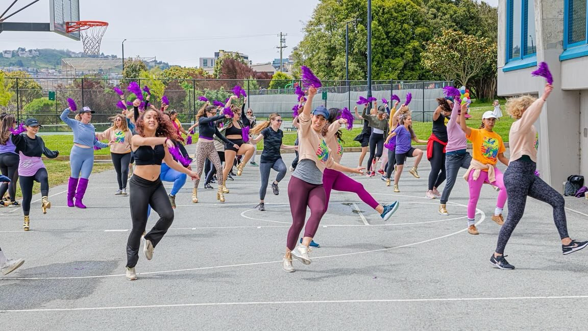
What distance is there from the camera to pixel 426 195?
12.8m

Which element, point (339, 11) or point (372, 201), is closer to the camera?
point (372, 201)

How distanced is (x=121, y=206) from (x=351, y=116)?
544cm

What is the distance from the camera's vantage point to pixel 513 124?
741 cm

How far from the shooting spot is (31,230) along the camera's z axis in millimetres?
10039

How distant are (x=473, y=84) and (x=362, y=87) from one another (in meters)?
23.3

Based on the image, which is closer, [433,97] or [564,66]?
[564,66]

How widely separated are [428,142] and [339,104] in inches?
1280

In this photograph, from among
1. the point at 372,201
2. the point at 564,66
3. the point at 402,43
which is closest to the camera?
the point at 372,201

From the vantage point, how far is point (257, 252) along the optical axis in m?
8.19

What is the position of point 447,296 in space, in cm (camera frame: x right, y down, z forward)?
(143, 122, 608)

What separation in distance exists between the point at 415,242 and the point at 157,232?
11.4 ft

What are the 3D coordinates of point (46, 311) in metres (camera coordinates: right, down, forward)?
(-2.19, 1.29, 5.79)

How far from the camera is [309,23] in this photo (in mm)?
68562

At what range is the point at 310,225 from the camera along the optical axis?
717 centimetres

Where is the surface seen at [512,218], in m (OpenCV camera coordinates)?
(2.38, 0.58, 7.12)

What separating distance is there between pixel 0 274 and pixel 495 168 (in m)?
6.69

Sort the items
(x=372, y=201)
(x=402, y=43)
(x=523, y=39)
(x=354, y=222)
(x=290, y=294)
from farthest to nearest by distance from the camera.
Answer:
(x=402, y=43), (x=523, y=39), (x=354, y=222), (x=372, y=201), (x=290, y=294)

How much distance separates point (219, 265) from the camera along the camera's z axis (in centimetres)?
751

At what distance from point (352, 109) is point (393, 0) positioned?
2214 centimetres

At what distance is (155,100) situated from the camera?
4612 centimetres

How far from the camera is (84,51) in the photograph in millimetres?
41219
